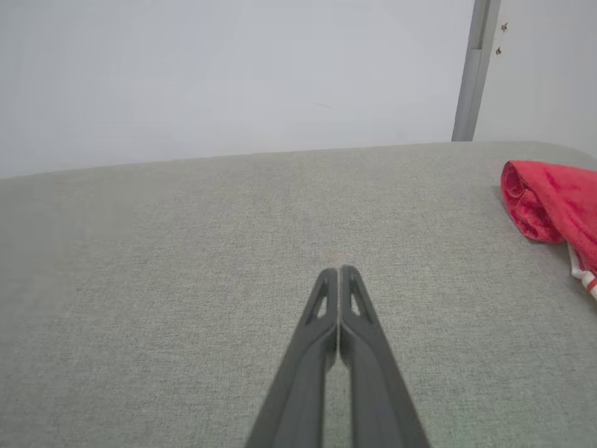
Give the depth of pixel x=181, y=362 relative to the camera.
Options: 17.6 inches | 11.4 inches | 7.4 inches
7.4 inches
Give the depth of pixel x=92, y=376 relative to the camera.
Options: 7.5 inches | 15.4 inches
7.5 inches
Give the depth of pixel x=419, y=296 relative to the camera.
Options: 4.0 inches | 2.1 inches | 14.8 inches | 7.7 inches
7.7 inches
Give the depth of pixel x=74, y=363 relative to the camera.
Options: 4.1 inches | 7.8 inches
7.8 inches
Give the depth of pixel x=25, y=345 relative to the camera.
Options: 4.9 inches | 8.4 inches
8.4 inches
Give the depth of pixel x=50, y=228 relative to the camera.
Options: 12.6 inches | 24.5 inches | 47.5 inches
12.6 inches
